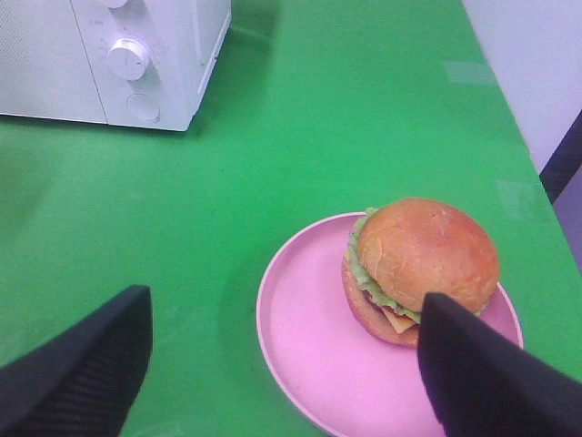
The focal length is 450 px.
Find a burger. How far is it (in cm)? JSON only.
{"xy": [419, 267], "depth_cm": 31.1}
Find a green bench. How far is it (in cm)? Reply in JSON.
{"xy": [364, 118], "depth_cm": 56.9}
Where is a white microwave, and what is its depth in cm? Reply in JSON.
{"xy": [109, 65], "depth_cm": 44.0}
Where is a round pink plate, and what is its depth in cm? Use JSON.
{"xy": [309, 351], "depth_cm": 36.5}
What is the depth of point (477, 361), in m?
0.10
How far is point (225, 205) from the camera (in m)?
0.47
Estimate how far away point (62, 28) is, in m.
0.43
